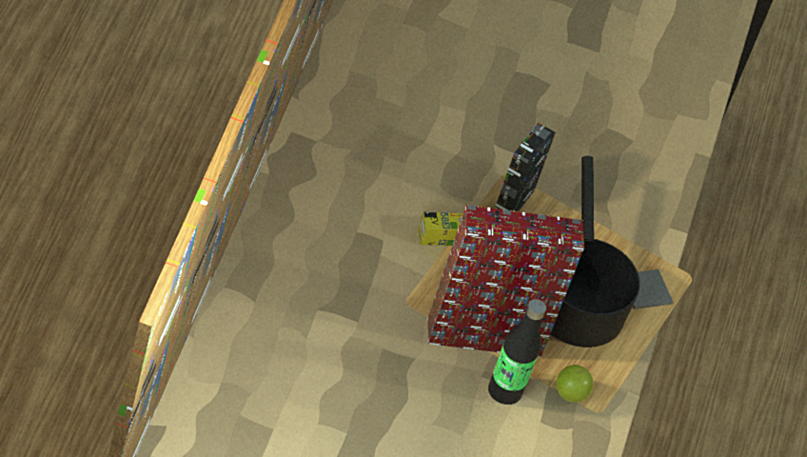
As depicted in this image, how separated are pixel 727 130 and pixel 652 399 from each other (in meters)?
0.827

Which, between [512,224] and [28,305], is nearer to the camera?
[512,224]

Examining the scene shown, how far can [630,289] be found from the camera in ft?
18.079

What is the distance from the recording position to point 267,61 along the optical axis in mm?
5024

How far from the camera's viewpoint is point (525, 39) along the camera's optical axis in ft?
19.446

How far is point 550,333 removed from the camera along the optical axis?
215.67 inches

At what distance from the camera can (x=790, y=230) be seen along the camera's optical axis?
23.163ft

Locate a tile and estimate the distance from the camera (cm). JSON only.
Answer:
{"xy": [652, 290], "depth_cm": 558.4}

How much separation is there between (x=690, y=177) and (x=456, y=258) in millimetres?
706

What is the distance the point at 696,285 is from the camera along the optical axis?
22.635 feet

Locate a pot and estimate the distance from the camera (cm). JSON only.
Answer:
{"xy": [596, 283], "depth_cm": 557.1}

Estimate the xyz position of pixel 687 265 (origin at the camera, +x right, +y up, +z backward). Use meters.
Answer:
(0.619, -0.080, -6.931)

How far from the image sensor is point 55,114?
22.418 feet

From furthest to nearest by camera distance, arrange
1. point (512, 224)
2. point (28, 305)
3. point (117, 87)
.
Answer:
point (117, 87) > point (28, 305) > point (512, 224)

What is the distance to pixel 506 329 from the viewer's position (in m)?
5.382

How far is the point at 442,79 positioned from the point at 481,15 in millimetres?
192

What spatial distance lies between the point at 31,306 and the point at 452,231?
128.5 centimetres

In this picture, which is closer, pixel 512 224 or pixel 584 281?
pixel 512 224

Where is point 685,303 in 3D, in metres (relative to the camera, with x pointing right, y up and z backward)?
(0.609, -0.161, -6.859)
